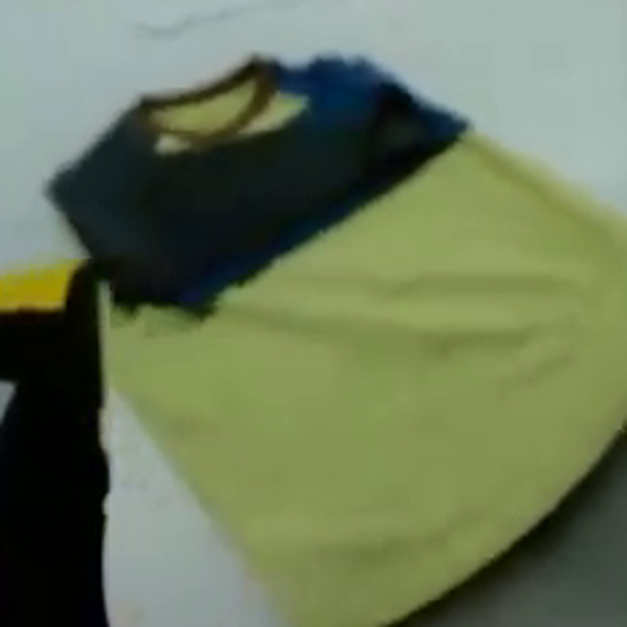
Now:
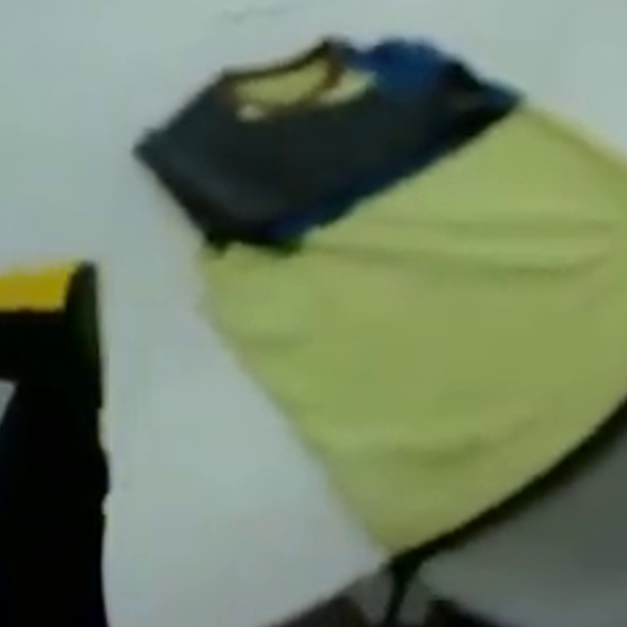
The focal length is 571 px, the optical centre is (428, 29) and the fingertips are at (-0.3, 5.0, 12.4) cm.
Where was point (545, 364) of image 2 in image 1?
[486, 447]
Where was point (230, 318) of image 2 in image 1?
[139, 392]
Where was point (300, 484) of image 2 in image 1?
[216, 575]
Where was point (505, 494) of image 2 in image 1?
[442, 591]
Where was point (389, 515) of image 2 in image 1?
[315, 611]
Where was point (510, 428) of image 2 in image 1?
[447, 519]
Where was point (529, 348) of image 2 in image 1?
[468, 428]
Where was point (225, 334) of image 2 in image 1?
[135, 409]
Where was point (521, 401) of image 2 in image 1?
[459, 490]
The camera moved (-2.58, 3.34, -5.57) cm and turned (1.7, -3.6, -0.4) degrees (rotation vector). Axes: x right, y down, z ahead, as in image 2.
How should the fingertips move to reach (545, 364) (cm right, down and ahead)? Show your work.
Same point in image 1: (486, 447)
Lens distortion: too large to triangulate
Depth by eye ~ 29.3 cm
Right of the camera ~ 7.0 cm
Down from the camera ~ 20.0 cm
From the fingertips = (right, down, depth) - fingertips = (7.0, 20.0, 29.3) - (-0.3, 5.0, 12.4) = (7.3, 15.0, 16.9) cm
Between the fingers? no
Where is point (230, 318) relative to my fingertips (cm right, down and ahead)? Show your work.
Same point in image 1: (139, 392)
Lens distortion: too large to triangulate
Depth by eye ~ 30.4 cm
Right of the camera ~ -12.2 cm
Down from the camera ~ 17.8 cm
From the fingertips = (right, down, depth) - fingertips = (-12.2, 17.8, 30.4) - (-0.3, 5.0, 12.4) = (-11.9, 12.8, 18.0) cm
Between the fingers? no
